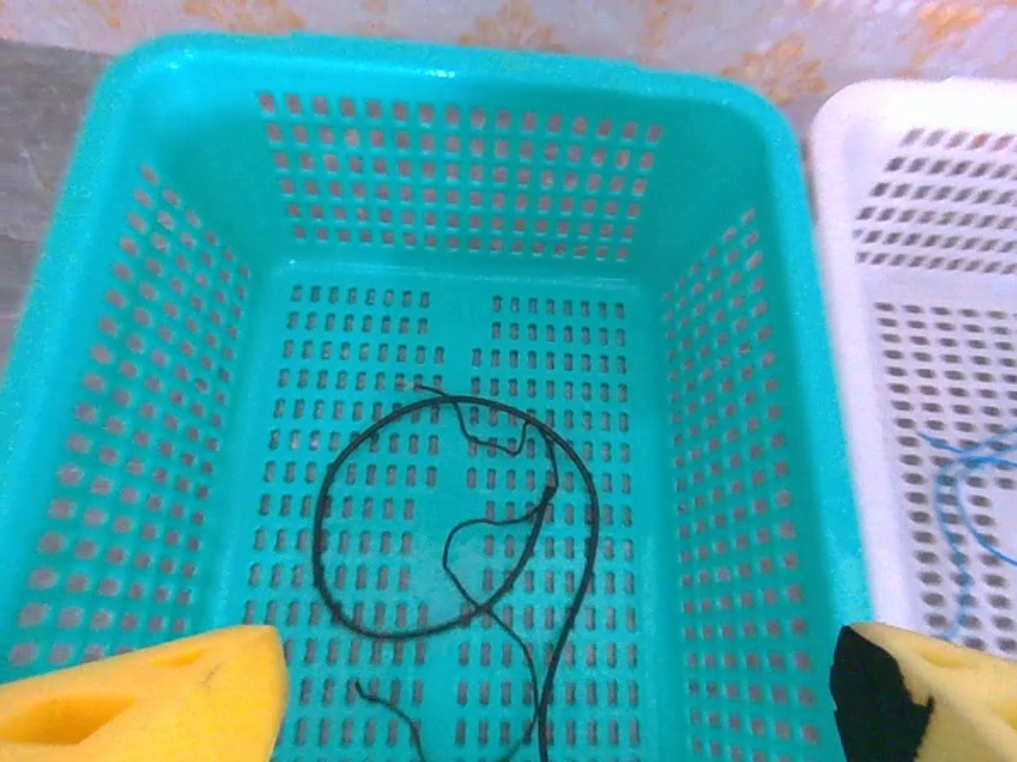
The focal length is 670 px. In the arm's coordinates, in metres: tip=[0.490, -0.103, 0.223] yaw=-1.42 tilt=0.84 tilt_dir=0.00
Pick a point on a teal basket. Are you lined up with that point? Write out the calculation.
Teal basket: pixel (103, 308)
Where the gripper would land if lowered straight down: (478, 673)
Offset right in the image ≈ -0.132 m
Offset up in the image ≈ 0.114 m
Image right, in the arm's axes = (cos(yaw), sin(yaw)) = (cos(-1.42), sin(-1.42)) = (0.150, -0.989)
Image up, in the arm's axes = (-sin(yaw), cos(yaw)) = (0.989, 0.150)
Move = offset right × image right + offset up × image up = -0.132 × (0.150, -0.989) + 0.114 × (0.989, 0.150) = (0.093, 0.148) m
Target = tip + move = (0.490, -0.103) + (0.093, 0.148) = (0.583, 0.045) m
Length of the move = √(0.093² + 0.148²) = 0.175 m
Lined up (within 0.02 m)? 0.175 ≥ 0.02, so no
